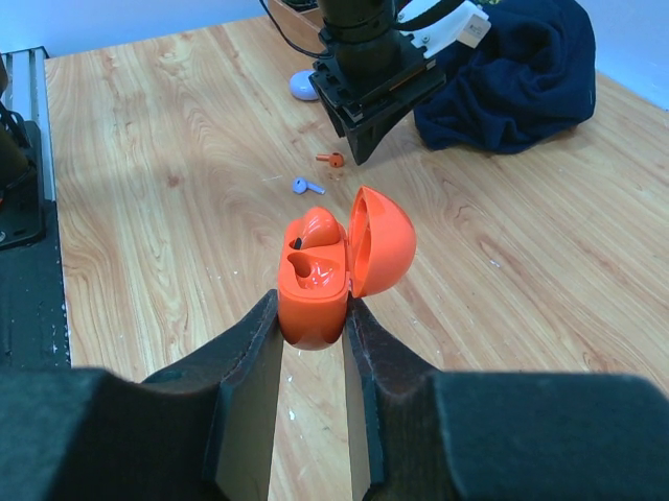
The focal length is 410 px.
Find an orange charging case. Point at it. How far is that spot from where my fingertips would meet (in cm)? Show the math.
Where the fingertips would meet: pixel (313, 301), depth ~ 14.9 cm
Orange charging case: pixel (368, 260), depth ~ 10.6 cm
Ahead = object depth - fingertip depth = 10.6 - 14.9 = -4.3 cm
Right of the fingertips ~ 1.6 cm
Down from the fingertips ~ -1.6 cm
Straight-line distance = sqrt(ahead**2 + right**2 + down**2) = sqrt((-4.3)**2 + 1.6**2 + (-1.6)**2) = 4.9 cm
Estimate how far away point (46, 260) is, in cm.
36.5
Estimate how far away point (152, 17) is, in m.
0.64
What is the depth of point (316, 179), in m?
0.43
